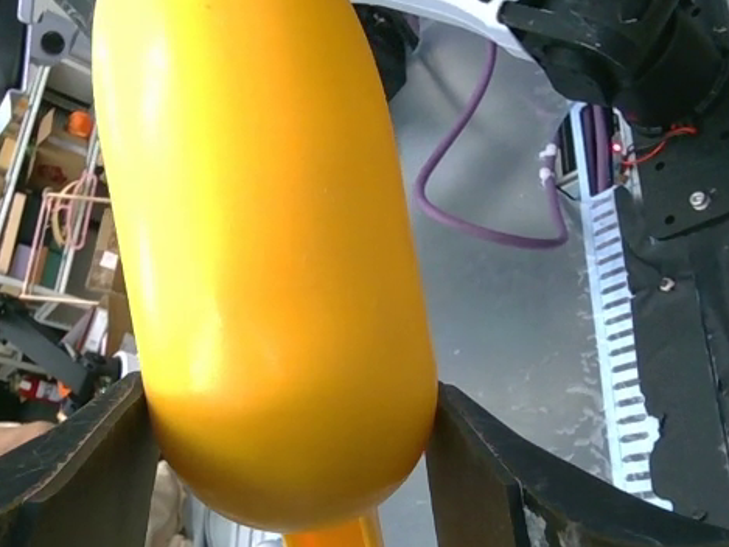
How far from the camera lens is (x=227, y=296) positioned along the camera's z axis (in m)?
0.11

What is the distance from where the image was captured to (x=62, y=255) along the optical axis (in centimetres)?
355.6

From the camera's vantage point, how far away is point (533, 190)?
21.35 inches

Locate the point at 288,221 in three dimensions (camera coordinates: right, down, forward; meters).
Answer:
(-0.012, -0.008, 0.108)

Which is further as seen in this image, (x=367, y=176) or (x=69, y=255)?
(x=69, y=255)

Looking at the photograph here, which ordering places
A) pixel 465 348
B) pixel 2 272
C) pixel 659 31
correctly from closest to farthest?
pixel 659 31 → pixel 465 348 → pixel 2 272

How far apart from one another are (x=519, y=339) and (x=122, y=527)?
41.8 cm

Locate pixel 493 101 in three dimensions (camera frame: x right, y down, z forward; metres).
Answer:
(0.113, -0.152, 0.619)

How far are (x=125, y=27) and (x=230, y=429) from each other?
2.76 inches

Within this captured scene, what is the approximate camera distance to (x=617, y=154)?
0.49 m

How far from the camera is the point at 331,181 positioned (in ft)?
0.36

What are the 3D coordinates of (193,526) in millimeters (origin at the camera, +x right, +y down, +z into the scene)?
(-229, 337, 863)

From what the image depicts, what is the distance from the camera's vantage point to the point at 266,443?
0.11 metres

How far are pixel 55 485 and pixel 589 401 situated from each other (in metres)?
0.40

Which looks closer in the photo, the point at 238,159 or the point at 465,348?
the point at 238,159

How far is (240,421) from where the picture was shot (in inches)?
4.21

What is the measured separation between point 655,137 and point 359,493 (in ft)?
1.34

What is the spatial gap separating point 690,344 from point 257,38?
36.1 centimetres

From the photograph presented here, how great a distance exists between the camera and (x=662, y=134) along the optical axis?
0.45 meters

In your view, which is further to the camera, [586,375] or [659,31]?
[586,375]

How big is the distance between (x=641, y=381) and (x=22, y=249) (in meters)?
3.78

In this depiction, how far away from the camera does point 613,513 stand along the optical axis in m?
0.07

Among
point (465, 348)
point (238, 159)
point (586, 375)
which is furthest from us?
point (465, 348)
